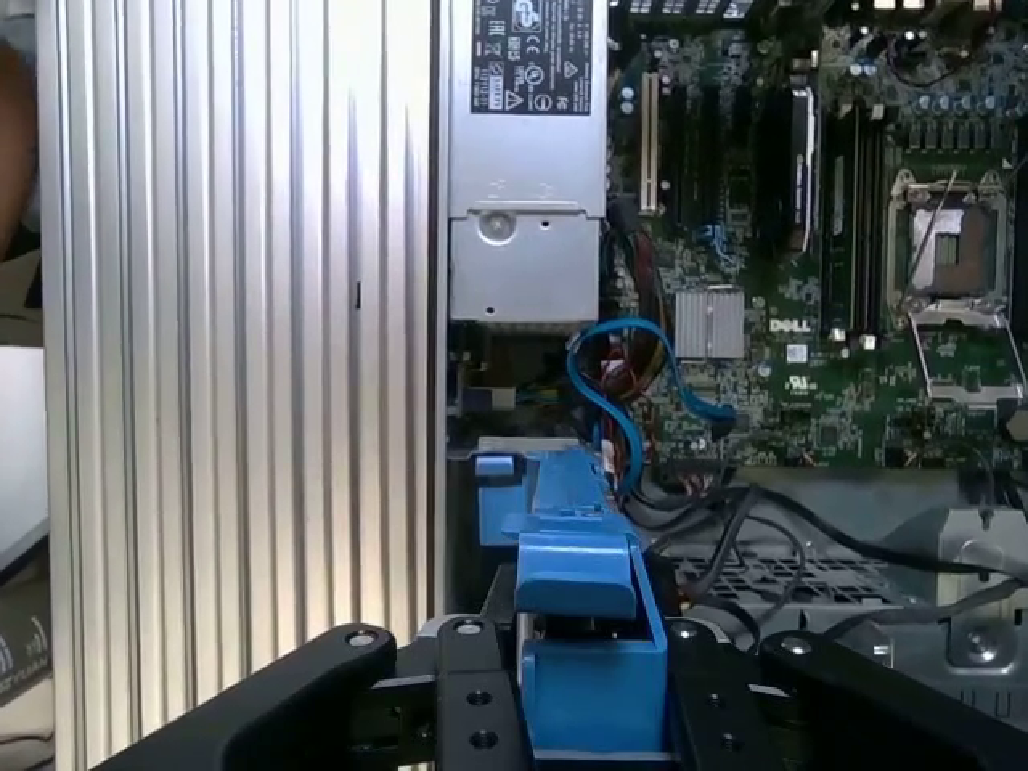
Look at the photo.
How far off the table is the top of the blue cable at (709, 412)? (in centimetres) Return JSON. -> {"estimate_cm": 12.8}
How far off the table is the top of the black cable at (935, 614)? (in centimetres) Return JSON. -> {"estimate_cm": 13.6}
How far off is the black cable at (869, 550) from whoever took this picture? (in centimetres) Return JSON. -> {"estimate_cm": 38.2}
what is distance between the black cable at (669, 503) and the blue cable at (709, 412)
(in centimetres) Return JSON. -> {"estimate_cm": 6.4}
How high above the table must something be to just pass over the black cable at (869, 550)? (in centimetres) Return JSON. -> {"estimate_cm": 10.4}
